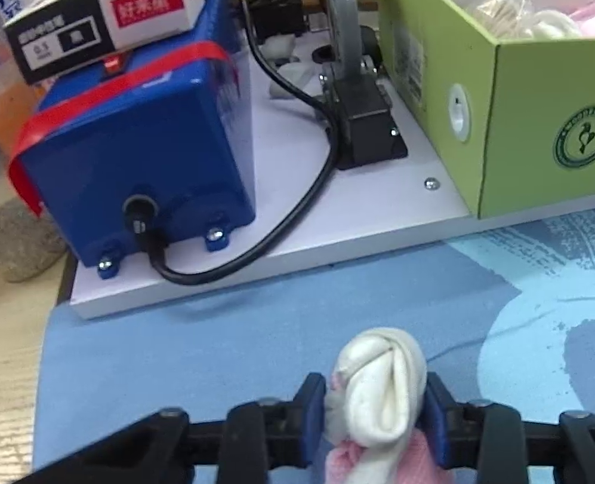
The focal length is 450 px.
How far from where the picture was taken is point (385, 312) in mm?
181

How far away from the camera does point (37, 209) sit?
0.18 metres

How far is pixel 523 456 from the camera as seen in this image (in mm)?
67

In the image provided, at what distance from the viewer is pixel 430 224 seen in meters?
0.19

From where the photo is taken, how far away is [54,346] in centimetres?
20.4

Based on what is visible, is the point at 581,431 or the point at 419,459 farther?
the point at 419,459

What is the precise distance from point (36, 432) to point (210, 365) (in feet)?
0.33

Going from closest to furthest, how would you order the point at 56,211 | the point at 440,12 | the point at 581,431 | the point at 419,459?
1. the point at 581,431
2. the point at 419,459
3. the point at 440,12
4. the point at 56,211

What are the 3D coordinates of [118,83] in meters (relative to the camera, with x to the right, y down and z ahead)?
(-0.077, -0.066, 0.169)

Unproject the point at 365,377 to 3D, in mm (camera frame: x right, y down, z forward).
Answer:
(19, 39, 124)

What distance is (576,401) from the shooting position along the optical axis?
0.14 metres

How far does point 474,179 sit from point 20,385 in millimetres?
251

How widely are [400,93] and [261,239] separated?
0.13 metres

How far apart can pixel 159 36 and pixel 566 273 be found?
0.718ft

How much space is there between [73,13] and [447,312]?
0.722 feet

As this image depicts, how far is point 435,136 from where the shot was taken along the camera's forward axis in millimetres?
207

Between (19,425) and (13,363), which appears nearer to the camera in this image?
(19,425)

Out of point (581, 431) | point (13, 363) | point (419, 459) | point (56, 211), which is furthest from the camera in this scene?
point (13, 363)

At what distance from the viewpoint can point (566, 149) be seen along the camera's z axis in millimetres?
157

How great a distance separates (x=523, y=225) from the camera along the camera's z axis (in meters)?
0.20

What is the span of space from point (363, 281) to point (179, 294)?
0.09 m

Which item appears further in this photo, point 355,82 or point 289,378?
point 355,82

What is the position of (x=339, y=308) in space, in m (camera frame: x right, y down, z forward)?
(0.018, 0.028, 0.187)
